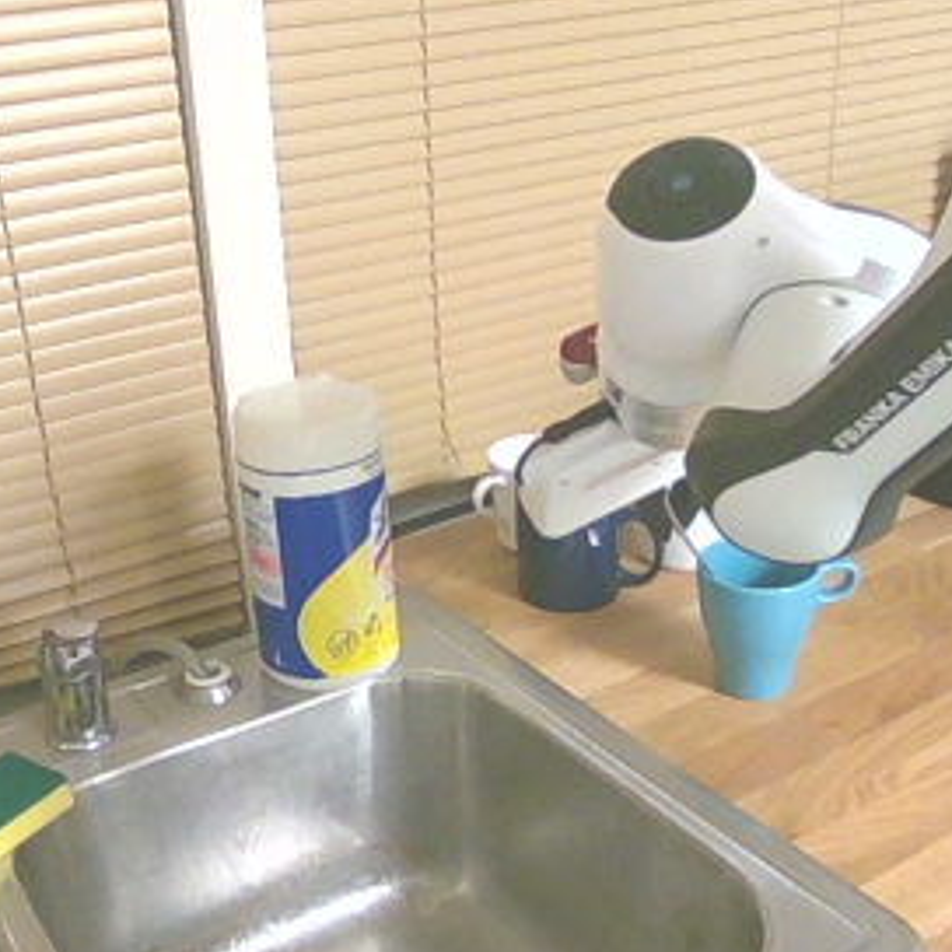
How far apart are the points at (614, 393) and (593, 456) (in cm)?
4.5
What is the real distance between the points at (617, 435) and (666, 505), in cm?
11.8
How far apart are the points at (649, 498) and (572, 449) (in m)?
0.105
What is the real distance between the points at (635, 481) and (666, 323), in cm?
17.2
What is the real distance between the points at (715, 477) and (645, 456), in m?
0.181
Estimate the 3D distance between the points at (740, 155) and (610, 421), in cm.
19.1
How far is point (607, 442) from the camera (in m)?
0.805
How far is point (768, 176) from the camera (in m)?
0.662
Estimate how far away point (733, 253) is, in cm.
65.6
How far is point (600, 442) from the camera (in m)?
0.806
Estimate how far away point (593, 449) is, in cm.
80.5
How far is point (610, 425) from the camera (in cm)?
81.0
